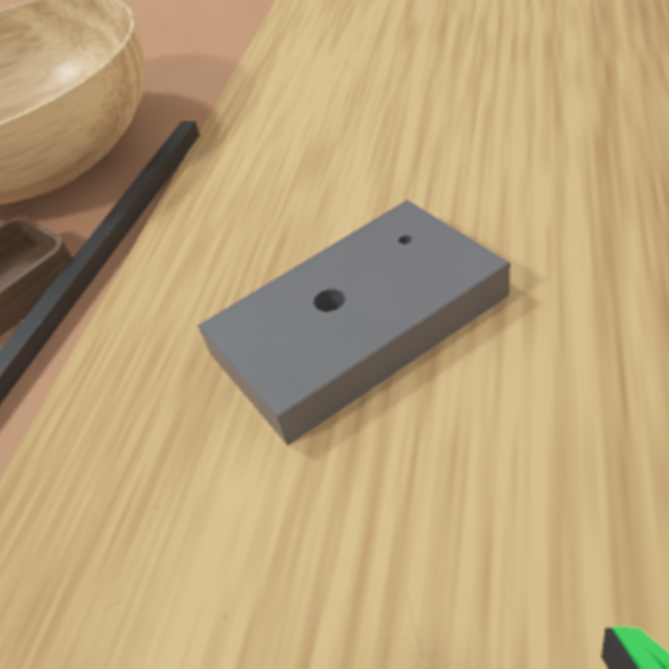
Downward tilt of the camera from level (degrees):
46 deg
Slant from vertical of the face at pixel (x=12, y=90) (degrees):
44 deg
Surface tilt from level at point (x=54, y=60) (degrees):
58 deg
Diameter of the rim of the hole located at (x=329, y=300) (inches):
0.4 inches
